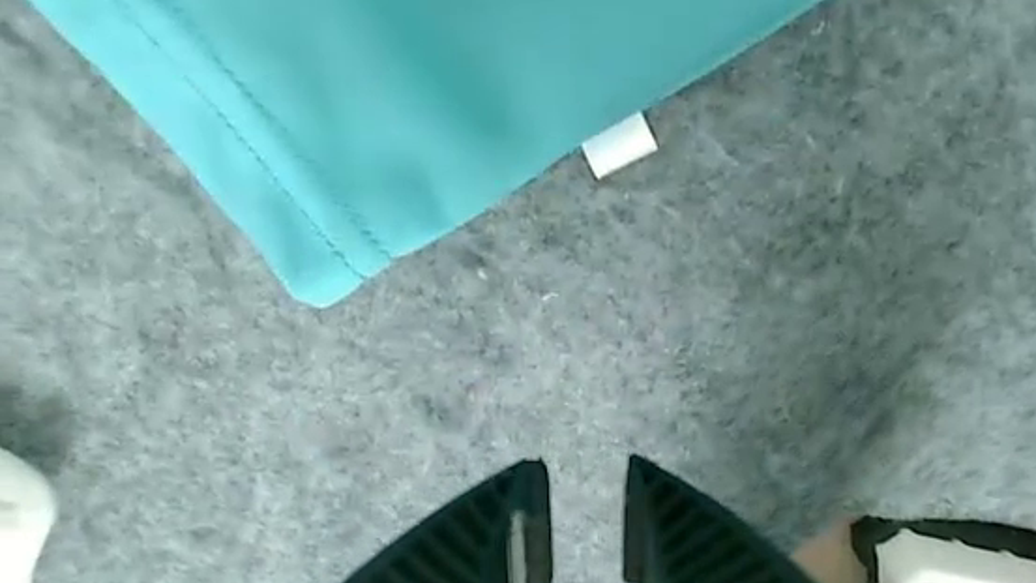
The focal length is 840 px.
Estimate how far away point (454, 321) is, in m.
0.19
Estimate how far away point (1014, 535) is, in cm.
23.1
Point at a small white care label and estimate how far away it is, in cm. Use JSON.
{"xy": [622, 143], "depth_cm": 17.0}
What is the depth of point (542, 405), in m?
0.20
